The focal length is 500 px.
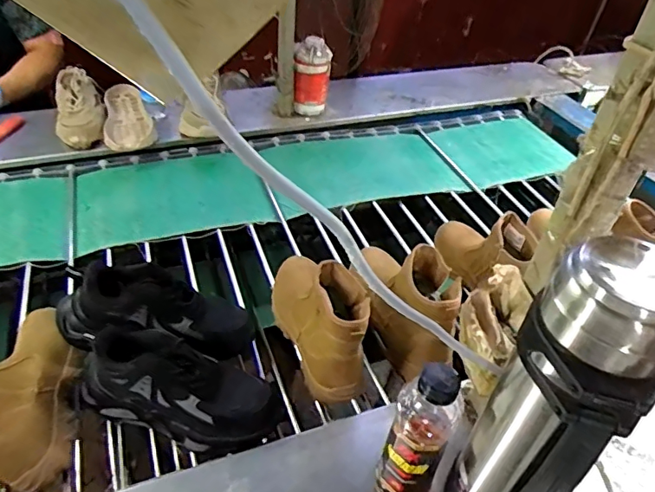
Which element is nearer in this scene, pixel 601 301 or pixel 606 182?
pixel 601 301

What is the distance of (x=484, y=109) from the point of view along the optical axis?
1472 millimetres

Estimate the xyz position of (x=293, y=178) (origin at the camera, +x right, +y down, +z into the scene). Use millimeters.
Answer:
(-74, -147, 1087)

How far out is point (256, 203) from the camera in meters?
1.08

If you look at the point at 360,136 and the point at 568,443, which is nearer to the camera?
the point at 568,443

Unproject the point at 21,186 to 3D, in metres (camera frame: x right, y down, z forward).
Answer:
(-0.604, -0.117, 0.993)

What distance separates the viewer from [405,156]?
49.75 inches

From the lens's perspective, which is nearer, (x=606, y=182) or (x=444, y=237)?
(x=606, y=182)

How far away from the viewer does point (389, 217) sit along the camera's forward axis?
3.845 feet

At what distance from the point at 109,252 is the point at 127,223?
0.224 feet

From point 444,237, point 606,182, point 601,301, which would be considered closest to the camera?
point 601,301

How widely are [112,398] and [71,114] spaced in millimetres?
676

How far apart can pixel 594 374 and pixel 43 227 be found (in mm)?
875

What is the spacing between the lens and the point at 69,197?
96.3 cm

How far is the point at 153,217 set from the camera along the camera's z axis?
1000 millimetres

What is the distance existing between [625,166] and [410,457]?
0.36 metres

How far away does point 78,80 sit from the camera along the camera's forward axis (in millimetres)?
1078

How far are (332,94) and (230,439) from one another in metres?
1.01

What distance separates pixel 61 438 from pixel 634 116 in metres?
0.70

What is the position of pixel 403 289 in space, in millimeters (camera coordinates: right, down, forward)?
(110, 63, 729)

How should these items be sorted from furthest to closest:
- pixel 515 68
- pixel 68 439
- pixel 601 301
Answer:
pixel 515 68, pixel 68 439, pixel 601 301

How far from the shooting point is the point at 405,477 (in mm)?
571

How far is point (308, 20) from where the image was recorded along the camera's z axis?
1.38m
